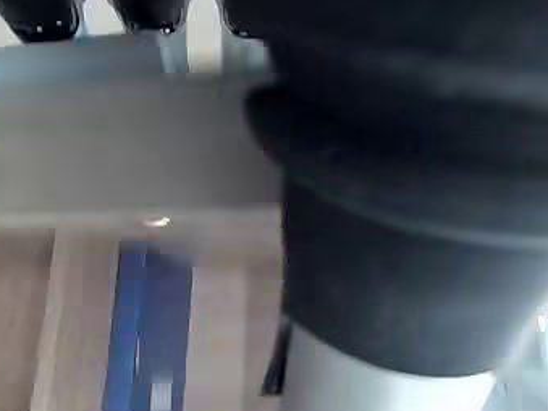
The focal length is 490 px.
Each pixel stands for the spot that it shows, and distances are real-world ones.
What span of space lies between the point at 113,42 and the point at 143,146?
0.03m

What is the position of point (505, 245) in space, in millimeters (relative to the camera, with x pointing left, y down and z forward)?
(-24, 4, 55)

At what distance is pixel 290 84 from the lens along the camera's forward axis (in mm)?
63

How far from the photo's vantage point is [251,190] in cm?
8.9

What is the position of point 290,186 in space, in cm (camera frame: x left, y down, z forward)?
(-0.2, -0.2, 6.4)

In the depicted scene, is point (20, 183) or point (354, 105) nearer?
point (354, 105)

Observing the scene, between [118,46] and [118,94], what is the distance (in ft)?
0.05

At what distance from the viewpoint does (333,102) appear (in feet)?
0.19

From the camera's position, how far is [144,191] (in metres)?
0.09

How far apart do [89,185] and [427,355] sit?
0.07 meters

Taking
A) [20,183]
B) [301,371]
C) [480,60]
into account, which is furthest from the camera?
[20,183]

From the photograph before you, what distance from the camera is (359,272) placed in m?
0.06

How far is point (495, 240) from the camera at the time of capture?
0.177 feet

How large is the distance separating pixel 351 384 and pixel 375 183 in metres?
0.03

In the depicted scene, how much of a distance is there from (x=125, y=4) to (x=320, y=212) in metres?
0.07

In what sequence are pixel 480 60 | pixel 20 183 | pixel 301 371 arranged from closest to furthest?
pixel 480 60, pixel 301 371, pixel 20 183

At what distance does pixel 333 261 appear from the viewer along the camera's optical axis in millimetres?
63

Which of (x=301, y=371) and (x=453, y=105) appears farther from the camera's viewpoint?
(x=301, y=371)

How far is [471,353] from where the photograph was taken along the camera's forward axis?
65 mm

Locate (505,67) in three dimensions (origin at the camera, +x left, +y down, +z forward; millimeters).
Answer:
(-20, -12, 47)

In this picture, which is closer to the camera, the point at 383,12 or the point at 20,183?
the point at 383,12

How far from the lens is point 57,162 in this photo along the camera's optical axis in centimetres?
9.7

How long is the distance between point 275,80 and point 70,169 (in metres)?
0.05
